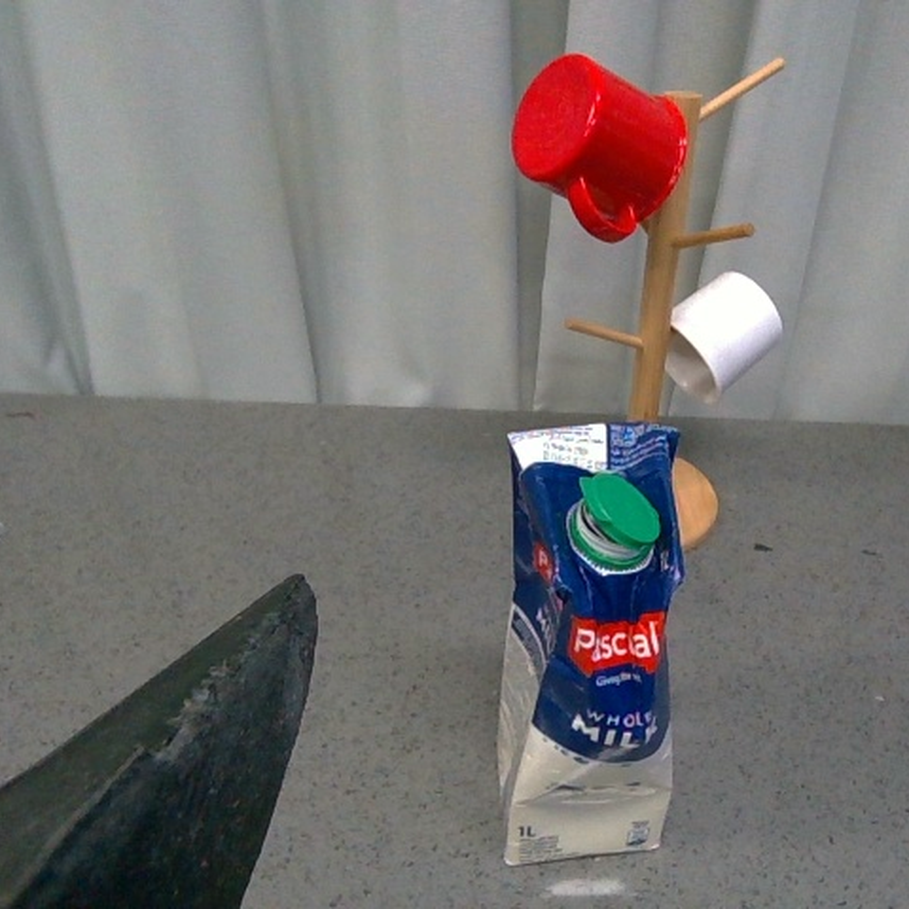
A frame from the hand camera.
- the cup at (601,141) end-to-end length (mm): 94
- object width the cup at (601,141) (mm): 65
- depth to the cup at (601,141) (mm): 380
